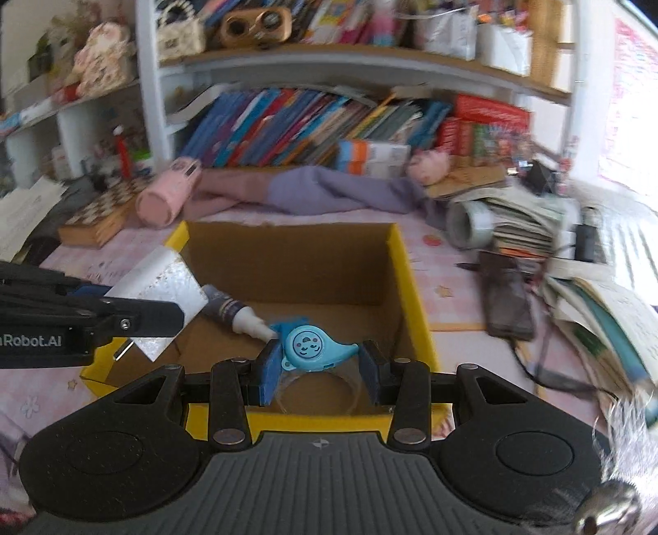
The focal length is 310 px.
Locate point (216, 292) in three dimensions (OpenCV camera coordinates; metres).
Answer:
(-0.124, 0.022, 0.356)

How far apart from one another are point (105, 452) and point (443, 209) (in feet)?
2.008

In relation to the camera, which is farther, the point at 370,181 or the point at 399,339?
the point at 370,181

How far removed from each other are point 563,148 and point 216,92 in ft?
2.676

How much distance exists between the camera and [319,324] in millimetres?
364

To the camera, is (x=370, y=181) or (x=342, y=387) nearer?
(x=342, y=387)

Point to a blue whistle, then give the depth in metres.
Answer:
(313, 348), 0.143 metres

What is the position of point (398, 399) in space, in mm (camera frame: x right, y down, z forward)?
(21, 33, 74)

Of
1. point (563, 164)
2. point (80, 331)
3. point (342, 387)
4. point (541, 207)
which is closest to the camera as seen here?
point (80, 331)

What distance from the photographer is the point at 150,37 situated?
431mm

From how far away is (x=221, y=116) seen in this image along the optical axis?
635 mm

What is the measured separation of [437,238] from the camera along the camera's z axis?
1.729ft

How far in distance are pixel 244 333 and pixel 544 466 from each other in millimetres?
334

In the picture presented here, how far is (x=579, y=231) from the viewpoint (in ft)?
1.312

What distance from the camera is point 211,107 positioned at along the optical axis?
62.3 cm

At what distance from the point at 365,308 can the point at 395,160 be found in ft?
1.268

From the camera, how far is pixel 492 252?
1.551ft

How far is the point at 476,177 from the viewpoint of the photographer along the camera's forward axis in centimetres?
56.5
